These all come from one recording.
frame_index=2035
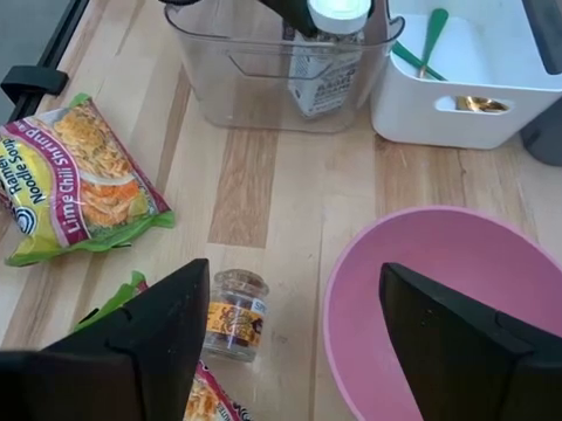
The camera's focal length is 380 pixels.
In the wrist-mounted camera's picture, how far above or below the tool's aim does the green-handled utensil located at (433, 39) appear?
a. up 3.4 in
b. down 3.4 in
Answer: a
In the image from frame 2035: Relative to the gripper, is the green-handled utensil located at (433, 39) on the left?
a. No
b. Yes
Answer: a
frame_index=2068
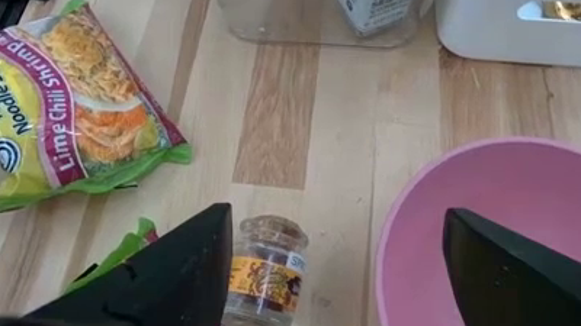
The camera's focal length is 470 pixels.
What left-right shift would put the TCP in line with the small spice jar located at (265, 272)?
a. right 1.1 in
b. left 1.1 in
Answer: b
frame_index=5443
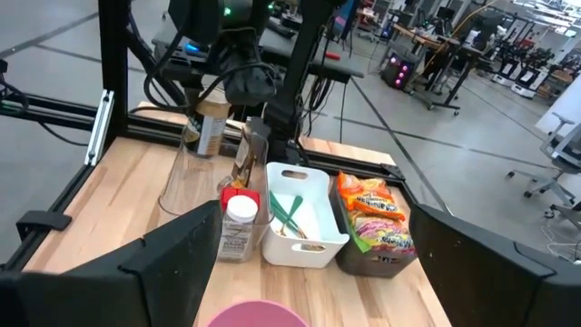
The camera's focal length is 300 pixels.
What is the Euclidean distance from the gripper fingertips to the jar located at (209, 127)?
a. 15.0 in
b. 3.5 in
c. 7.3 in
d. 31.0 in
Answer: a
